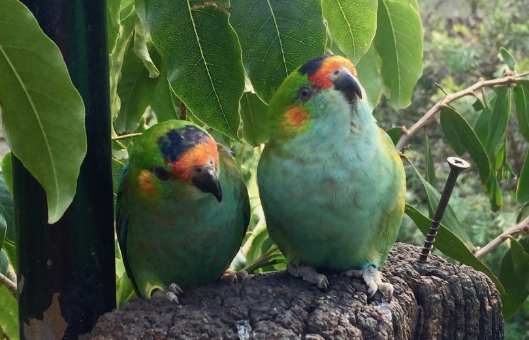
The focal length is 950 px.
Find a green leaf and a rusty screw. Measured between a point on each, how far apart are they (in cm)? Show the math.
Green leaf: at (119, 56), depth ~ 50.4 cm
Rusty screw: at (443, 203), depth ~ 47.3 cm
Offset across the image ~ 18.2 cm
Depth offset = 50.4 - 47.3 = 3.1 cm
Total distance = sqrt(offset across the image**2 + depth offset**2) = sqrt(18.2**2 + 3.1**2) = 18.5 cm
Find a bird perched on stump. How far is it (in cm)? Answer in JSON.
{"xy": [330, 176], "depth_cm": 44.6}
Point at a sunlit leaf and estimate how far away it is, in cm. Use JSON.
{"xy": [451, 244], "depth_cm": 51.0}
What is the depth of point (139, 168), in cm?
45.0
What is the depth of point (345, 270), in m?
0.464
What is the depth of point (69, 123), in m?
0.374
